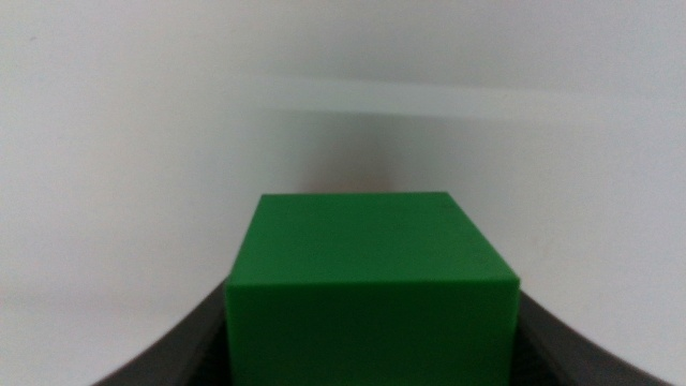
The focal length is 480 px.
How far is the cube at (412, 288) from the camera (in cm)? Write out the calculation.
True size ≈ 5.6 cm
Edge pixels: (226, 288), (519, 288)
Size in the image = 519 - 226 = 293 px
Depth = focal length * true size / size in the image = 480 * 5.6 / 293 = 9.2 cm
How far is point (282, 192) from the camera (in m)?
0.22
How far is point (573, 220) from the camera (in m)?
0.23
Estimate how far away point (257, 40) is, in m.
0.22
